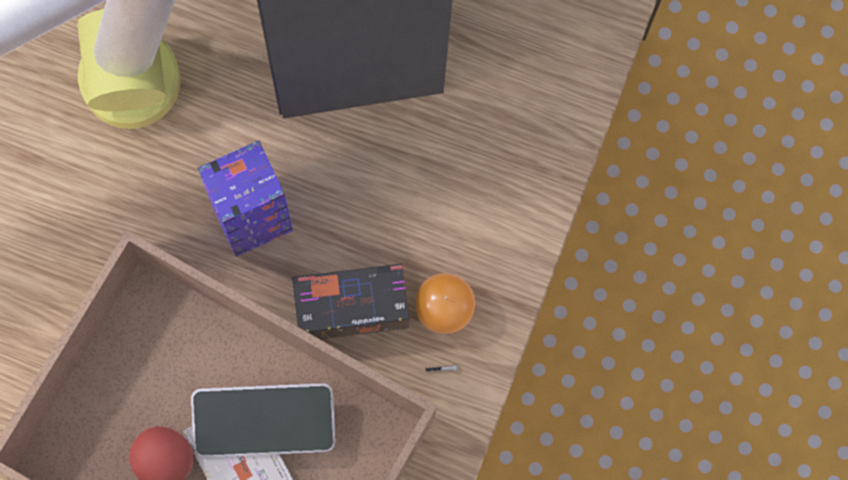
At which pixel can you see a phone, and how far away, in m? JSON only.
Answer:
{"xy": [263, 420], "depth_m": 2.425}

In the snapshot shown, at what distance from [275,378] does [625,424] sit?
81.2cm

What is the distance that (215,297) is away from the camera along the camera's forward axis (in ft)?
8.022

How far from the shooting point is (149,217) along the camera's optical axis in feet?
8.247

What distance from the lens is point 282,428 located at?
242.5 cm

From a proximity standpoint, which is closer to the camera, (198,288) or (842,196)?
(198,288)

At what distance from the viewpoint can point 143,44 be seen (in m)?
2.294

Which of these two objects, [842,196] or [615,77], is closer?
[615,77]

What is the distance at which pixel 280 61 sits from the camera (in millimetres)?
2304

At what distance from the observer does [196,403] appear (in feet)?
7.953

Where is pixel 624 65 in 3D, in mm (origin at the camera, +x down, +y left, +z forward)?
(-209, -241, 2560)

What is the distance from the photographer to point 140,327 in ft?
8.153

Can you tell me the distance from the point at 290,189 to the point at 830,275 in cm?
101.2

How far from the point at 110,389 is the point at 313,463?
25.1cm

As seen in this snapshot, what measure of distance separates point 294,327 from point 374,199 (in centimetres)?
22.7

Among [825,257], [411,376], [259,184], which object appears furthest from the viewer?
[825,257]

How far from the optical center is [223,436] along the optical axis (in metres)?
2.426

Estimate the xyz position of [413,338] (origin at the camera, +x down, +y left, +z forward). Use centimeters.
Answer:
(11.5, 1.2, 249.1)
